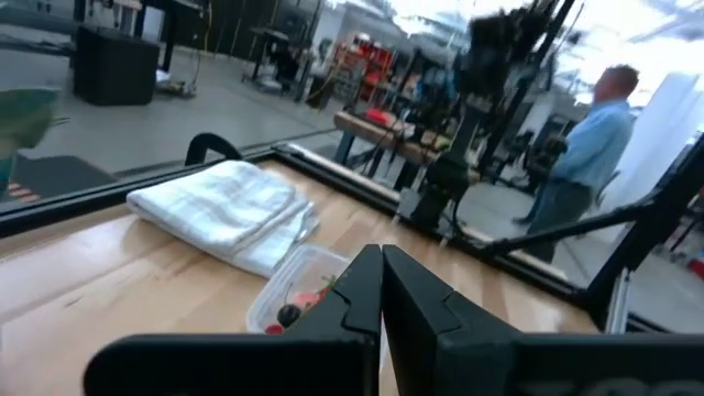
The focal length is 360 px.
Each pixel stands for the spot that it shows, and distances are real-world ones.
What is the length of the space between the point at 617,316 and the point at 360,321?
744 millimetres

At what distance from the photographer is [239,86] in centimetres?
541.4

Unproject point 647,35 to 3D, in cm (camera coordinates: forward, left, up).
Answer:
(386.1, -320.6, 181.1)

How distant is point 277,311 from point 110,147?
8.626ft

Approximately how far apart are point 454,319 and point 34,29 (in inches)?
169.38

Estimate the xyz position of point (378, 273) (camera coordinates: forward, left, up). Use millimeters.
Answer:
(83, -6, -17)

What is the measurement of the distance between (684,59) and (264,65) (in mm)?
4848

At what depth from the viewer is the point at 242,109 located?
4.43m

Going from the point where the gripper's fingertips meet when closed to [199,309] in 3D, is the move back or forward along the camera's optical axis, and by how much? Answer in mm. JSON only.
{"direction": "forward", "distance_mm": 240}

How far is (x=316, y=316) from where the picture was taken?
0.06 m

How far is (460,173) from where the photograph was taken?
2.306 feet

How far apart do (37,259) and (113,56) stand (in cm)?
343.5

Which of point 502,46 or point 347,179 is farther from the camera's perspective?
point 347,179

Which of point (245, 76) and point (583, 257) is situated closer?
point (583, 257)

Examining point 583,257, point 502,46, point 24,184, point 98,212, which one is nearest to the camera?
point 98,212

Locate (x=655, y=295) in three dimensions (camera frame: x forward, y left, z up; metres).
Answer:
(2.994, -2.553, -0.803)

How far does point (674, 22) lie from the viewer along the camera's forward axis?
12.243 feet

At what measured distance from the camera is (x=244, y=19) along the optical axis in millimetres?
4697

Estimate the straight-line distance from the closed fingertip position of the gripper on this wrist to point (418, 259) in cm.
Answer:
54.0

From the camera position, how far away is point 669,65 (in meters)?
3.81

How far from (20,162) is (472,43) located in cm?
242.0

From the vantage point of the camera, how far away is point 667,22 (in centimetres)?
376.6

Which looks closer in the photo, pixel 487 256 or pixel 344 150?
pixel 487 256

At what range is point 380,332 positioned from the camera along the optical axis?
2.41 inches

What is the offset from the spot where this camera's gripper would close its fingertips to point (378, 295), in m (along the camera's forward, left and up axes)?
(-0.037, 0.005, 0.000)

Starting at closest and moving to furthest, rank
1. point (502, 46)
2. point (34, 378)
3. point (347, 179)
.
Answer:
point (34, 378)
point (502, 46)
point (347, 179)

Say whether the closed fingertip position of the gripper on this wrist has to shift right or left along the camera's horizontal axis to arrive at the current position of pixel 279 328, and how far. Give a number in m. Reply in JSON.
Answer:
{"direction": "left", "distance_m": 0.085}
